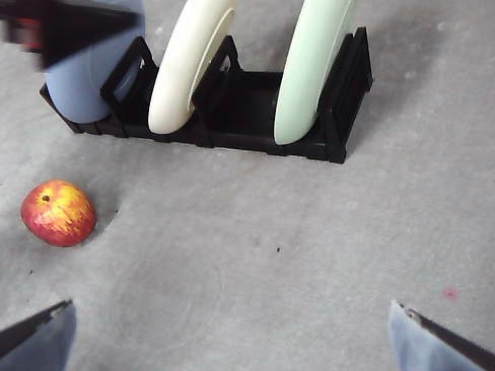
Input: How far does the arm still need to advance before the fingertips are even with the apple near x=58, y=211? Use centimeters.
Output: 35.1 cm from the fingertips.
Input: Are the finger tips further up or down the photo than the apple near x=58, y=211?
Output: In the photo, the finger tips appear further down.
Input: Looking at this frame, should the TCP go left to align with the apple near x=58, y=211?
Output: Yes
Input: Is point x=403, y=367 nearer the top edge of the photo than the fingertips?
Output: No.
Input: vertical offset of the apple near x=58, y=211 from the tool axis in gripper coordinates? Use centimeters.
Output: Move the gripper 9.3 cm down.
